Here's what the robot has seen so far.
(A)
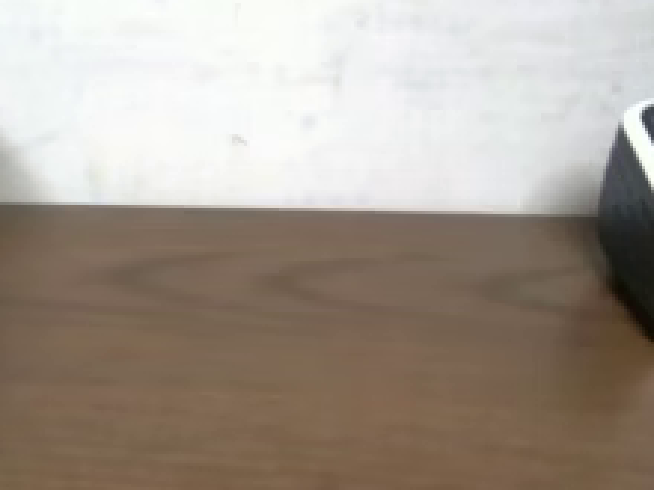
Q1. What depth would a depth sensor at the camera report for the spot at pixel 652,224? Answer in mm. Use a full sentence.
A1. The depth at the spot at pixel 652,224 is 513 mm.

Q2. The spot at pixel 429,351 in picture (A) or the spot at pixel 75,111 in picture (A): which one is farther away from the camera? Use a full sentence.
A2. Looking at the spot at pixel 429,351 in picture (A) and the spot at pixel 75,111 in picture (A), the one further back is the spot at pixel 75,111 in picture (A).

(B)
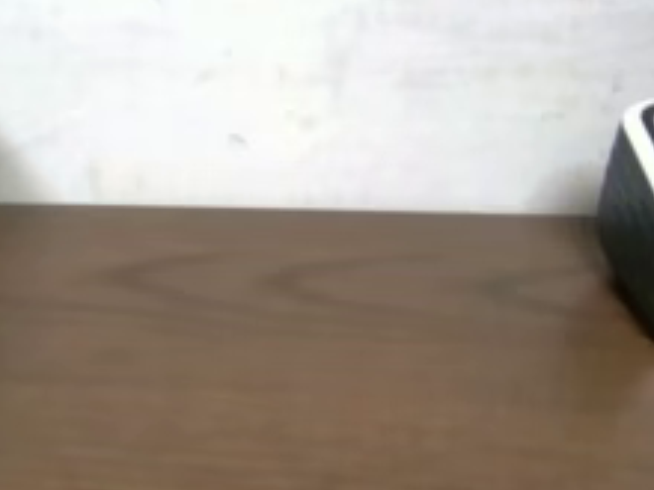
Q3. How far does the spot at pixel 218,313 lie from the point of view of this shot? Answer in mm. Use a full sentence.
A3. In this image, the depth of the spot at pixel 218,313 is roughly 486 mm.

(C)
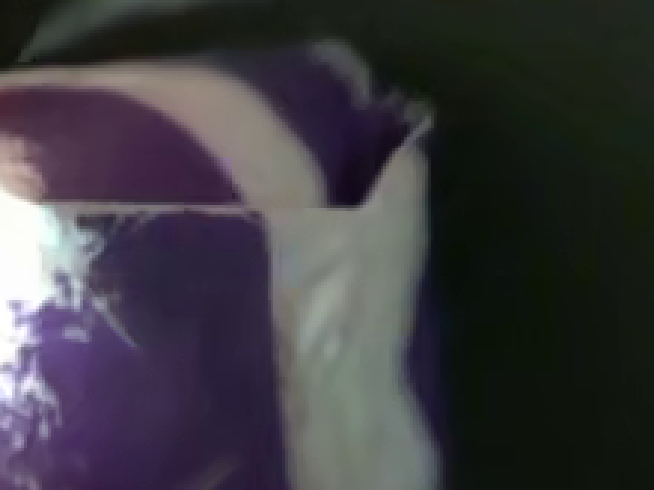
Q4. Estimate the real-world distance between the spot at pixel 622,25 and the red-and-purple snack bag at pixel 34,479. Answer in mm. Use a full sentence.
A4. The 3D distance between the spot at pixel 622,25 and the red-and-purple snack bag at pixel 34,479 comes to 67 mm.

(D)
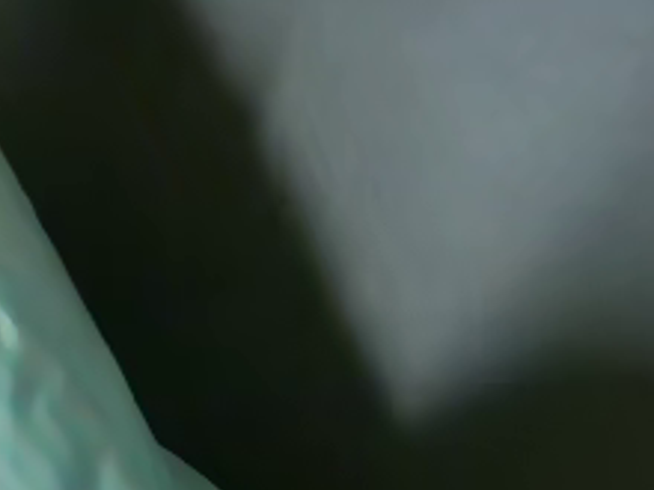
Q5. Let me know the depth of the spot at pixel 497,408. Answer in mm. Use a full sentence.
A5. The spot at pixel 497,408 appears at a camera distance of 131 mm.

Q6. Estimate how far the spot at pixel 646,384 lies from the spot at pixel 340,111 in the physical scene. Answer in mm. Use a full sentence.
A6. In the real scene, the spot at pixel 340,111 and the spot at pixel 646,384 are separated by 51 mm, point to point.

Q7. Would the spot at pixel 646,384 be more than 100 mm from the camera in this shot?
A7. Yes

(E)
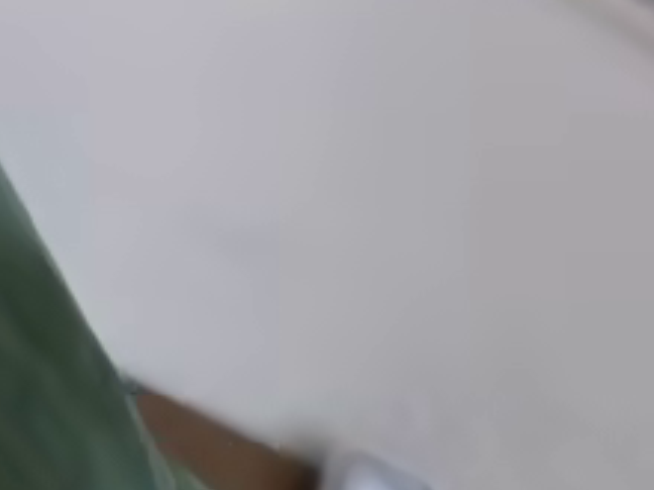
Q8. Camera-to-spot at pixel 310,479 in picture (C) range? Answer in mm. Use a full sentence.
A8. The camera is separated from the spot at pixel 310,479 in picture (C) by 62 mm.

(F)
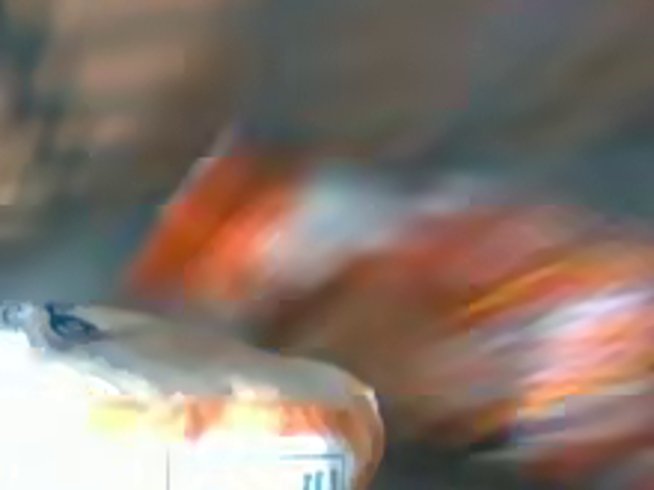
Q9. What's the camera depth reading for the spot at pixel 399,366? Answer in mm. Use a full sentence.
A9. The camera is separated from the spot at pixel 399,366 by 230 mm.

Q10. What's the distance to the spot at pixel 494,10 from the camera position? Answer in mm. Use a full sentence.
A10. The photo places the spot at pixel 494,10 at a depth of 159 mm.

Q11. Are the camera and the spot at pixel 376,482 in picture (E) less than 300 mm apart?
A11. No

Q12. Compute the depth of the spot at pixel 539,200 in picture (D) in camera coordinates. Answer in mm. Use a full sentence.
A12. From the lens, the spot at pixel 539,200 in picture (D) is about 131 mm away.

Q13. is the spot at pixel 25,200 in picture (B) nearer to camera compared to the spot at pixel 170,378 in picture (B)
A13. No

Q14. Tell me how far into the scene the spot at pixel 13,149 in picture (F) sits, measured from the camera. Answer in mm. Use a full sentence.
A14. The camera is separated from the spot at pixel 13,149 in picture (F) by 174 mm.

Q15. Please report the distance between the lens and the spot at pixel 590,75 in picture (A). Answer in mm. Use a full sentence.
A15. The z-distance from the camera to the spot at pixel 590,75 in picture (A) is 600 mm.

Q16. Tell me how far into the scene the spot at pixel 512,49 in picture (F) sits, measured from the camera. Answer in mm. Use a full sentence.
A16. The camera's distance to the spot at pixel 512,49 in picture (F) comes out to 175 mm.

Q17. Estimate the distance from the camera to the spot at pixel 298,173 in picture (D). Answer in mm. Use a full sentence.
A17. Seen from the camera, the spot at pixel 298,173 in picture (D) lies at a depth of 133 mm.

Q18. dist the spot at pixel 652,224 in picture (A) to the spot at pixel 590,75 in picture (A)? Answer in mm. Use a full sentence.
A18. The Euclidean distance from the spot at pixel 652,224 in picture (A) to the spot at pixel 590,75 in picture (A) measures 121 mm.

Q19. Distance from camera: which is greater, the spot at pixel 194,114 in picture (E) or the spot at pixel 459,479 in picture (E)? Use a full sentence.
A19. Seen from the camera, of the spot at pixel 194,114 in picture (E) and the spot at pixel 459,479 in picture (E) the further one is the spot at pixel 459,479 in picture (E).

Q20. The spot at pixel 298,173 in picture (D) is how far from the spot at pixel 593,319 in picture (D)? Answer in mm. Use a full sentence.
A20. A string stretched from the spot at pixel 593,319 in picture (D) to the spot at pixel 298,173 in picture (D) would measure 41 mm.

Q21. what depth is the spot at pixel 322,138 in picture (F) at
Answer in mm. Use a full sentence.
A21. The distance from the camera to the spot at pixel 322,138 in picture (F) is 198 mm.

